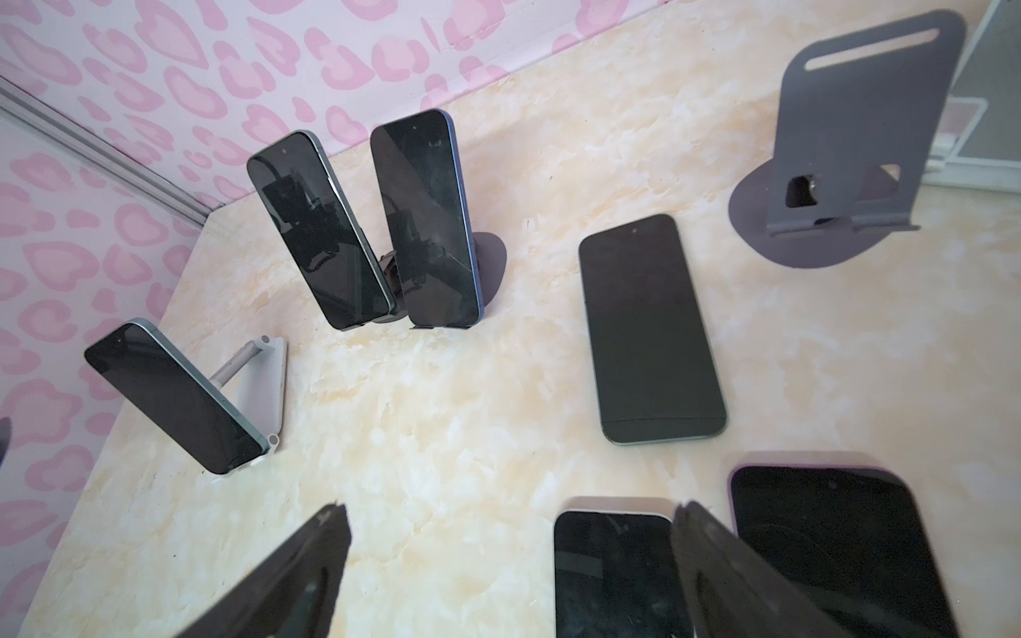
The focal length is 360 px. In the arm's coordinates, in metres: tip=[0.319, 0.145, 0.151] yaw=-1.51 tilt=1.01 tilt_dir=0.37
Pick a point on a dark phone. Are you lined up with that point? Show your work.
Dark phone: pixel (657, 384)
Where the gripper would land if it went straight down: (607, 518)
Offset right in the picture ~ 0.039 m
Offset up in the picture ~ 0.069 m
Picture right, in the arm's axes = (cos(yaw), sin(yaw)) = (cos(-1.51), sin(-1.51)) = (0.061, -0.998)
Picture up, in the arm's axes = (-sin(yaw), cos(yaw)) = (0.998, 0.061)
Move = offset right * picture right + offset up * picture up = 0.039 * (0.061, -0.998) + 0.069 * (0.998, 0.061) = (0.071, -0.035) m
Target = tip + move = (0.319, 0.145) + (0.071, -0.035) = (0.390, 0.110) m
Length of the move = sqrt(0.071**2 + (-0.035)**2) = 0.079 m
Lined up (within 0.02 m)? 0.079 >= 0.02, so no
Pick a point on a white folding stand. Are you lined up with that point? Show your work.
White folding stand: pixel (264, 353)
Where the gripper would land if it went straight down: (607, 518)
Offset right in the picture ~ -0.363 m
Offset up in the picture ~ 0.156 m
Picture right, in the arm's axes = (cos(yaw), sin(yaw)) = (cos(-1.51), sin(-1.51)) = (0.061, -0.998)
Picture up, in the arm's axes = (-sin(yaw), cos(yaw)) = (0.998, 0.061)
Move = offset right * picture right + offset up * picture up = -0.363 * (0.061, -0.998) + 0.156 * (0.998, 0.061) = (0.134, 0.372) m
Target = tip + move = (0.319, 0.145) + (0.134, 0.372) = (0.453, 0.517) m
Length of the move = sqrt(0.134**2 + 0.372**2) = 0.395 m
Lined up (within 0.02 m)? 0.395 >= 0.02, so no
